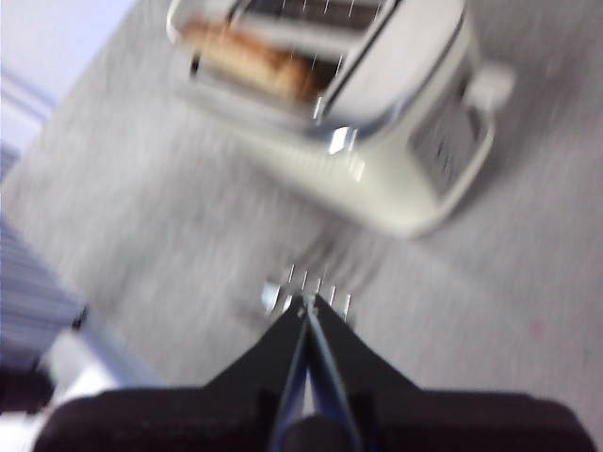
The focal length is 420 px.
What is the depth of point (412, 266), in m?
0.398
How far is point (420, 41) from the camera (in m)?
0.260
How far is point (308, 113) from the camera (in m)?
0.280
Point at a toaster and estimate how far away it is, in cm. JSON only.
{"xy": [390, 143], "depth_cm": 26.8}
